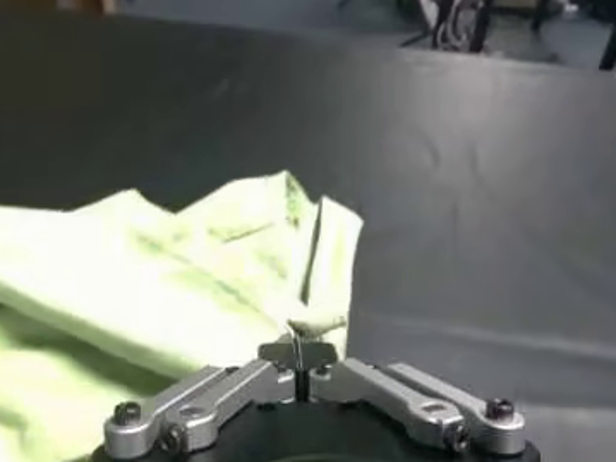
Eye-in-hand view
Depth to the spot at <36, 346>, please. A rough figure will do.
Approx. 25 cm
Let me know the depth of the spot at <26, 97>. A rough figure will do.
Approx. 47 cm
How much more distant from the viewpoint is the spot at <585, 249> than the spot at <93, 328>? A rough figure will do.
Approx. 11 cm
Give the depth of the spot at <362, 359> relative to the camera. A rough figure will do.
Approx. 28 cm
